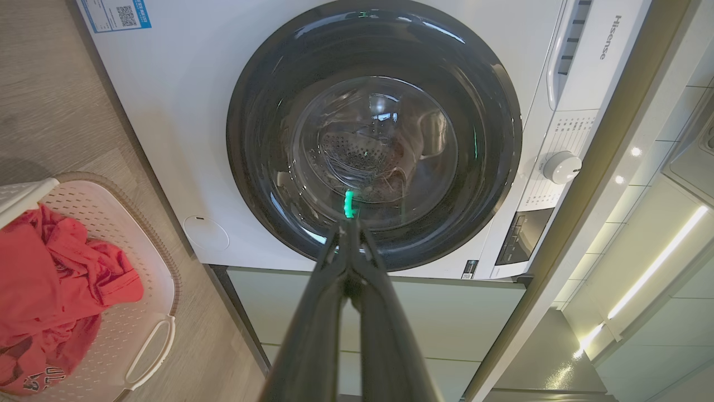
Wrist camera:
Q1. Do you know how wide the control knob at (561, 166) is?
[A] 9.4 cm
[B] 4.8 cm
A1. [B]

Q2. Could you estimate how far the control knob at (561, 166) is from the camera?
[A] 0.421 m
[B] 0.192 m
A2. [A]

